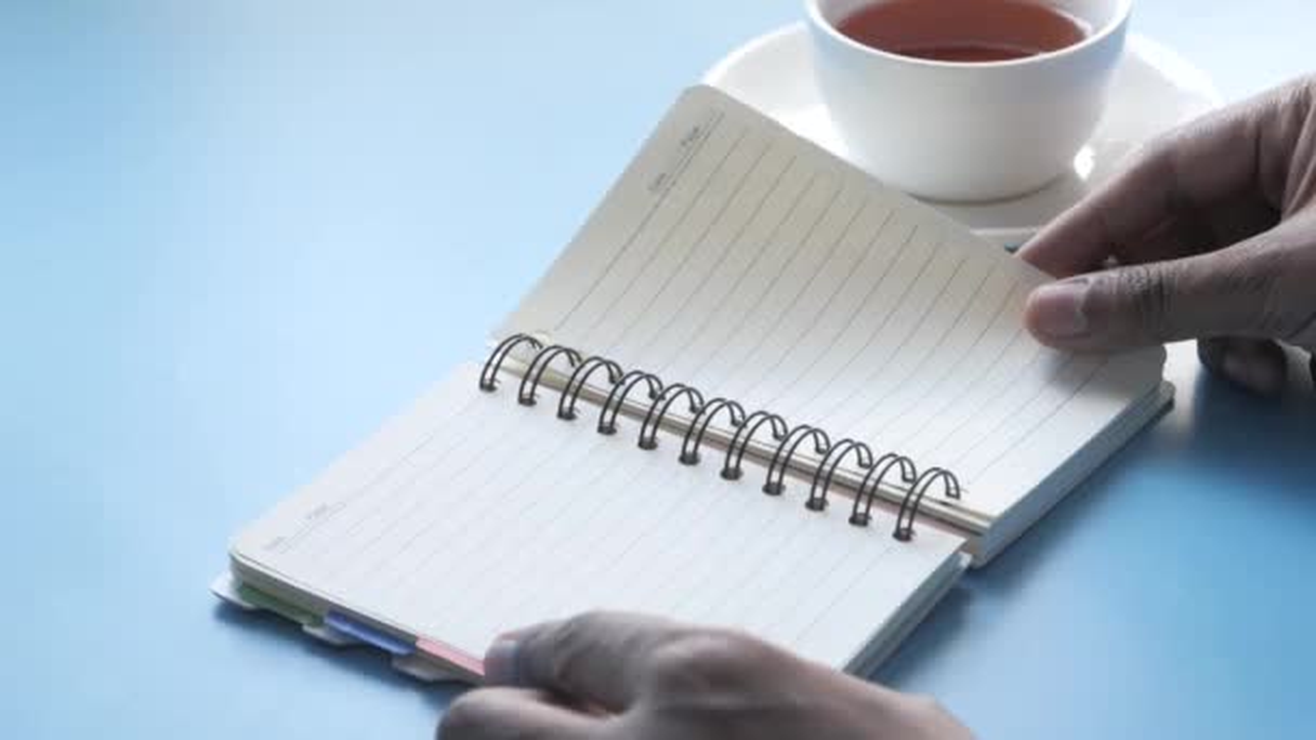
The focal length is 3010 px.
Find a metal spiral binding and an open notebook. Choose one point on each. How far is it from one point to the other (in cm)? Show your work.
Metal spiral binding: pixel (737, 442), depth ≈ 65.9 cm
Open notebook: pixel (713, 425), depth ≈ 66.6 cm
Gap in the image plane ≈ 0.6 cm
Depth gap = 66.6 − 65.9 = 0.7 cm
Straight-line distance = √(gap in the image plane² + depth gap²) = √(0.6² + 0.7²) = 0.9 cm
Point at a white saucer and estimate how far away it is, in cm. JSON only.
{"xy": [1016, 219], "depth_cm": 74.6}
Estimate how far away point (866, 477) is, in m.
0.641
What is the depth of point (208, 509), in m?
0.663
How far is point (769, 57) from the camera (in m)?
0.801
